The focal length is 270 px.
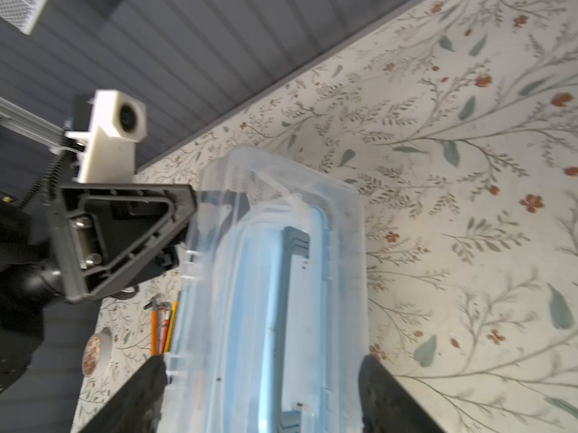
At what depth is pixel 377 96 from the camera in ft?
1.379

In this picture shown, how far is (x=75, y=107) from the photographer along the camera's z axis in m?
0.191

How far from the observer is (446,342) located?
11.17 inches

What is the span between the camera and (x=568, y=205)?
0.887ft

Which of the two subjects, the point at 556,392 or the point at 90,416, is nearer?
the point at 556,392

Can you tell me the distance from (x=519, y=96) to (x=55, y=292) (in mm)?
485

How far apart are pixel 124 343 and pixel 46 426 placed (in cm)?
29.7

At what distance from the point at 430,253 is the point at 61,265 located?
0.335 metres

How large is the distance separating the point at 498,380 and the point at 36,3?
0.656m

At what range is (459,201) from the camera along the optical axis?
31.7cm

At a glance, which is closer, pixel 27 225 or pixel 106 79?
pixel 27 225

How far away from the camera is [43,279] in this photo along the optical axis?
0.192 metres

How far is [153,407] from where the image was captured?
0.079 meters

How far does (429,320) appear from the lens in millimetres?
297

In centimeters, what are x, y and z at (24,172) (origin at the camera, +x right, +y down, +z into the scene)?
(-70.6, -10.8, 65.0)

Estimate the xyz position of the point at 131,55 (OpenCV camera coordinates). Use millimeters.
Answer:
(-329, -314, 532)

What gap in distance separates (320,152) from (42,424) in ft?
2.870

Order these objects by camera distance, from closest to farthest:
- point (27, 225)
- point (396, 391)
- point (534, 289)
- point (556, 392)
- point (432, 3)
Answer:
point (396, 391) → point (27, 225) → point (556, 392) → point (534, 289) → point (432, 3)

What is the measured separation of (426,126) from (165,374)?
38.5 cm

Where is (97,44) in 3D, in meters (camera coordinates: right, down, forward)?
(-0.386, -0.324, 0.507)

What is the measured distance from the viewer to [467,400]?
263mm

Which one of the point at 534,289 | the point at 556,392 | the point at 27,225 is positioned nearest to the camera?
the point at 27,225
